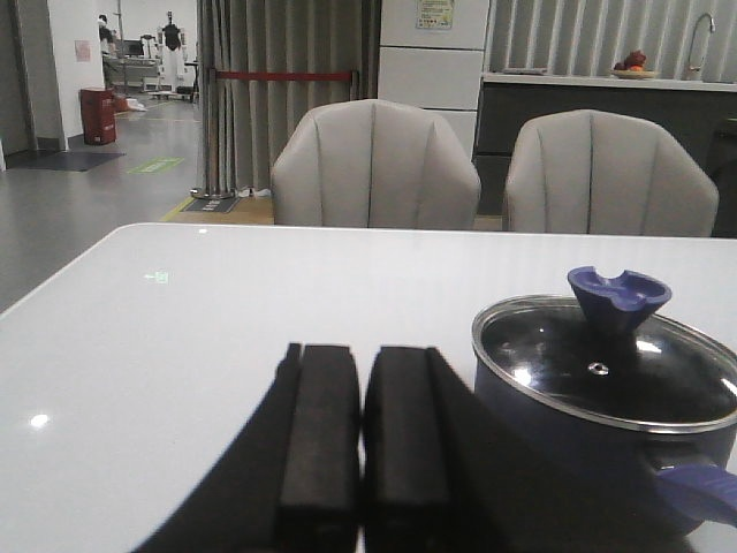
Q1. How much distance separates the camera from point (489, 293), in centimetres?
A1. 68.5 centimetres

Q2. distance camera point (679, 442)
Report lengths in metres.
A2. 0.300 metres

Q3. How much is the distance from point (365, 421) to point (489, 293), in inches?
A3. 23.9 inches

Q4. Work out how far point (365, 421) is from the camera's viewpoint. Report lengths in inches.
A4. 3.8 inches

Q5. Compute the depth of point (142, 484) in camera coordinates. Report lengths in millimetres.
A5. 364 millimetres

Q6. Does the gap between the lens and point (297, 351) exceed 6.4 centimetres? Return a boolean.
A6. true

